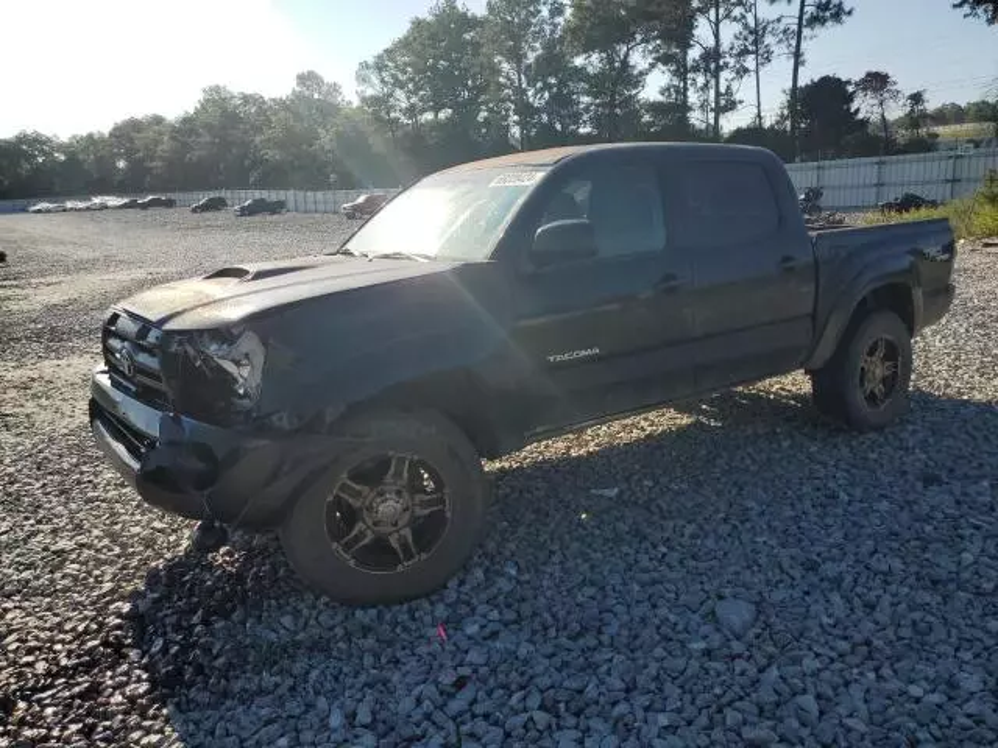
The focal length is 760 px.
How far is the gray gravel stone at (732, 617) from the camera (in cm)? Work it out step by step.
Endpoints: (714, 615), (755, 615)
True size ≈ 17.8 cm
Size in pixels = 755 - 714 = 41 px
Distance from the camera = focal length · true size / size in pixels = 760 · 17.8 / 41 = 330.0 cm
